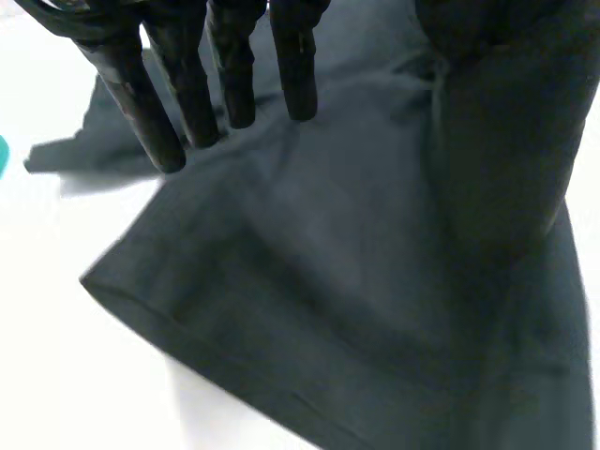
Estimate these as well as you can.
The spot at (80, 371) is how far from the camera? Reply in plain English. -> Seen from the camera, the spot at (80, 371) lies at a depth of 24.3 centimeters.
What margin of depth does the spot at (65, 45) have over the spot at (37, 358)? Reply in plain English. -> The range offset of the spot at (65, 45) beyond the spot at (37, 358) is 24.7 centimeters.
How far back from the lens is the spot at (37, 293)? Reply in plain English. -> The distance between the lens and the spot at (37, 293) is 26.7 centimeters.
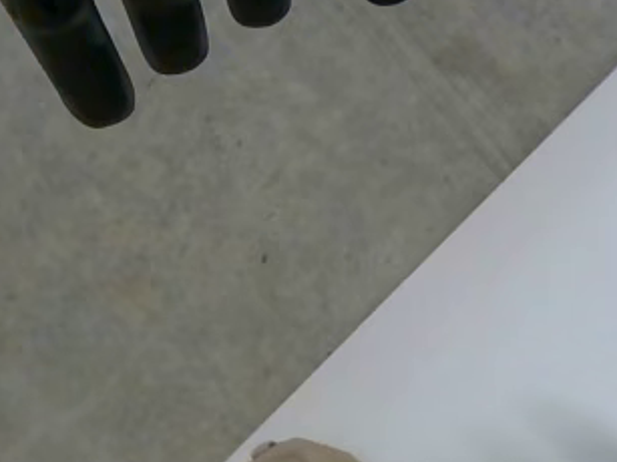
The spot at (304, 352) is how far from the camera? Reply in plain English. -> Seen from the camera, the spot at (304, 352) lies at a depth of 68.4 centimeters.
How far back from the lens is the spot at (131, 356)? Reply in plain English. -> The distance between the lens and the spot at (131, 356) is 66.4 centimeters.
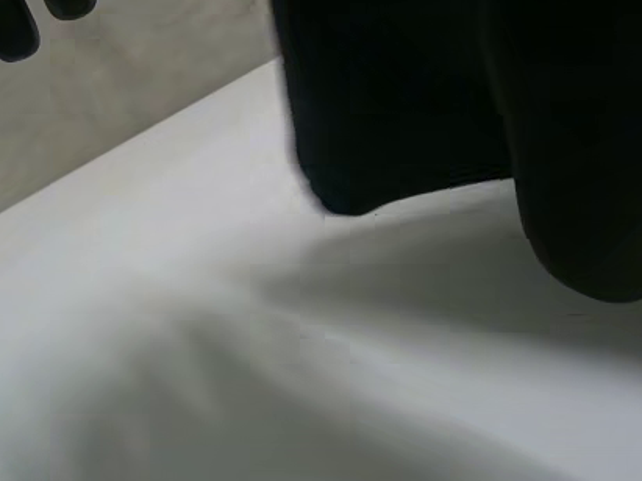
The spot at (299, 214) is how far from the camera? Reply in plain English. -> Seen from the camera, the spot at (299, 214) lies at a depth of 29.7 centimeters.
How far back from the lens is the spot at (189, 117)? Reply in plain English. -> The distance between the lens and the spot at (189, 117) is 57.5 centimeters.
